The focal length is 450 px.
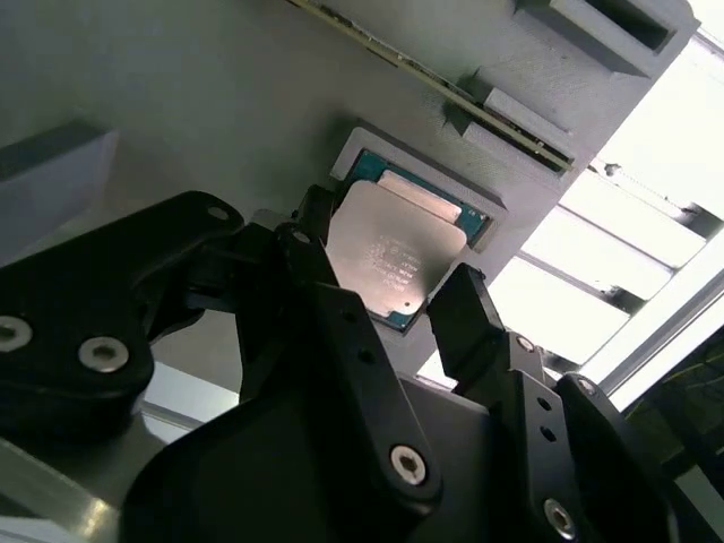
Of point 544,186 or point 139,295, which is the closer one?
point 139,295

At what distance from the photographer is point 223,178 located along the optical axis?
15.4cm

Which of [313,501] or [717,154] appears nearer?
[313,501]

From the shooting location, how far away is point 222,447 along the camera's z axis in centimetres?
6.1

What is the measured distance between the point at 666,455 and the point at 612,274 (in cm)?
166.2

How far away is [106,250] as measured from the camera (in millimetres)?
78

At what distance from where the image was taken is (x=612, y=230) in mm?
168

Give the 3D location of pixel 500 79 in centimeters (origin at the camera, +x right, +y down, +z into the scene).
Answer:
(4.3, -5.8, 13.6)

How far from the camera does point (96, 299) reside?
68 millimetres

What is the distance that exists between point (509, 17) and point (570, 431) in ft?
0.371

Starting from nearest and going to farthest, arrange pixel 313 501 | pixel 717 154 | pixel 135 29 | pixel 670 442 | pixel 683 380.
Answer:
pixel 313 501 → pixel 135 29 → pixel 717 154 → pixel 683 380 → pixel 670 442

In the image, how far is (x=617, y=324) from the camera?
0.189 metres

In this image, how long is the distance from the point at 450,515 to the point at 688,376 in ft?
4.972

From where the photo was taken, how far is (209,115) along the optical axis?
5.67 inches

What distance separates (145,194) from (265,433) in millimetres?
122

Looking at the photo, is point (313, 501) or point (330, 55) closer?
point (313, 501)

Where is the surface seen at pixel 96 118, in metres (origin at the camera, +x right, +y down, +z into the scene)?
(-0.086, -0.049, 0.145)

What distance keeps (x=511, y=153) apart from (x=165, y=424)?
20.5cm

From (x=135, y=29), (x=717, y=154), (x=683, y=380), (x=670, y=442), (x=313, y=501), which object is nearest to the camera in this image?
(x=313, y=501)

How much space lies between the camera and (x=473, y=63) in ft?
0.440

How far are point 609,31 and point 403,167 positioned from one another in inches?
2.47

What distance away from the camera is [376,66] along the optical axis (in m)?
0.136

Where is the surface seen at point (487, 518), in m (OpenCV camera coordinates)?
(0.019, 0.038, 0.067)
